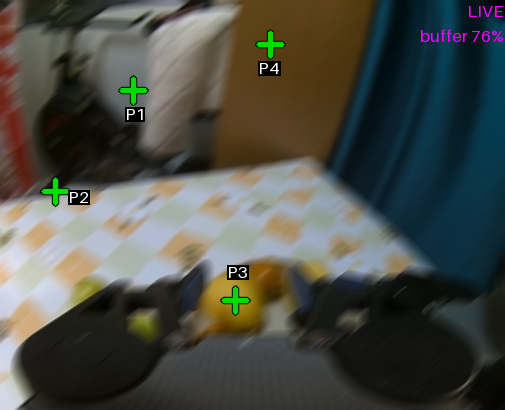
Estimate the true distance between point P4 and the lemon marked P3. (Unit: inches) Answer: 20.2 inches
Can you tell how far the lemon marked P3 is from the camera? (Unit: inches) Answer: 8.2 inches
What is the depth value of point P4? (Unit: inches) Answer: 16.9 inches
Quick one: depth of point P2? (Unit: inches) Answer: 39.6 inches
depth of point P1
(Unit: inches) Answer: 40.2 inches
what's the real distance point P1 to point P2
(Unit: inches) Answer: 28.2 inches
